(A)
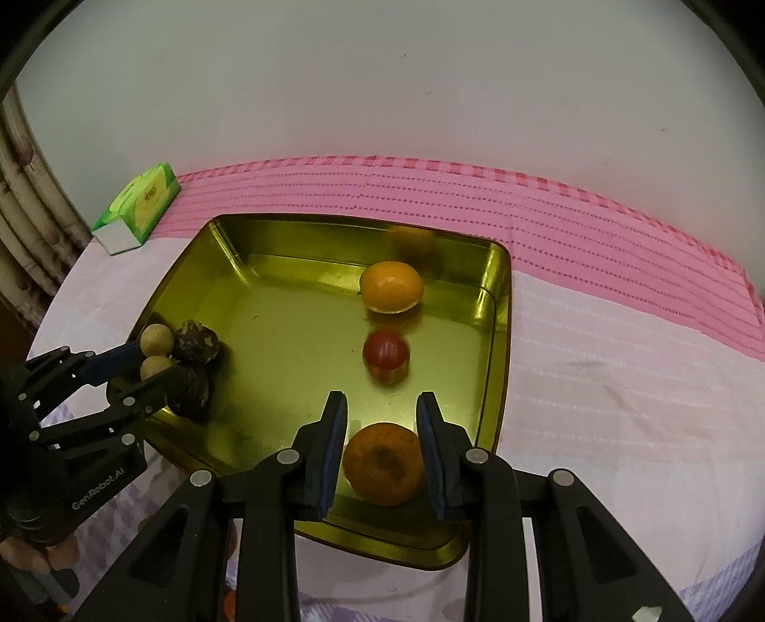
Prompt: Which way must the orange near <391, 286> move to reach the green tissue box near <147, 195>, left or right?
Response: left

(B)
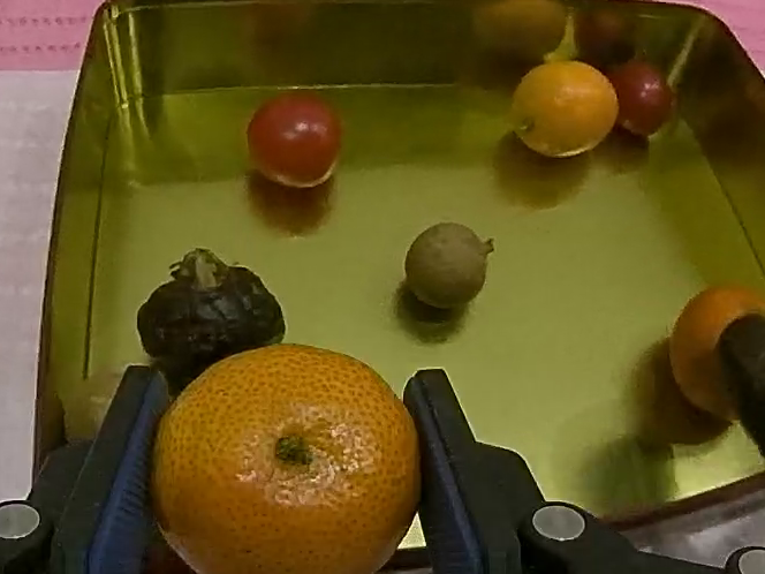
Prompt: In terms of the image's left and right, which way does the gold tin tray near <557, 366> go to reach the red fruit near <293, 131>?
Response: left

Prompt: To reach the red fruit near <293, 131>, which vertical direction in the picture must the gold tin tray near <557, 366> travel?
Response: up

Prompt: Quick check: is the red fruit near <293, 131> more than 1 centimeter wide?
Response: yes

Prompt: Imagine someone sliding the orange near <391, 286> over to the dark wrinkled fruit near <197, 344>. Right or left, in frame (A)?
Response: left

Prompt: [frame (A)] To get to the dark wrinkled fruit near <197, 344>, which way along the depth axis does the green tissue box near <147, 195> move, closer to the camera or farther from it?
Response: closer

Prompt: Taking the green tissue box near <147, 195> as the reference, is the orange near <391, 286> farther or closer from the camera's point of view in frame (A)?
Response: closer

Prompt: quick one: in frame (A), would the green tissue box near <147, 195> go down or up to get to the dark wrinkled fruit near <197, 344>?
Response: down

